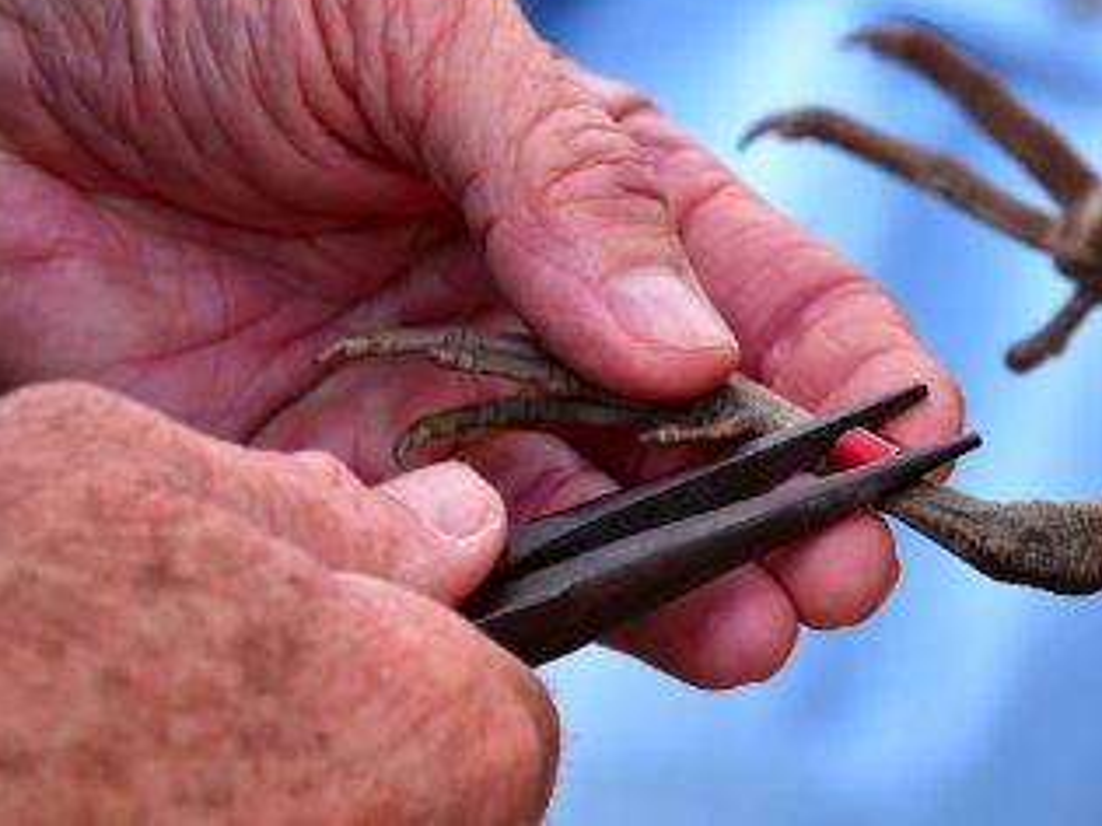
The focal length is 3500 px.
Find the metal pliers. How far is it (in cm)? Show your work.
Position in the image: (687, 530)
Endpoints: (474, 621), (974, 435)
Span in pixels = √((974 - 474)² + (621 - 435)²) = 533 px
Physical span ≈ 6.0 cm
Depth = focal length · physical span / span in pixels = 3500 · 6.0 / 533 = 39.4 cm
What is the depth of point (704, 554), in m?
0.39
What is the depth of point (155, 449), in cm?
35.1
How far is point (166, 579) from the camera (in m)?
0.34
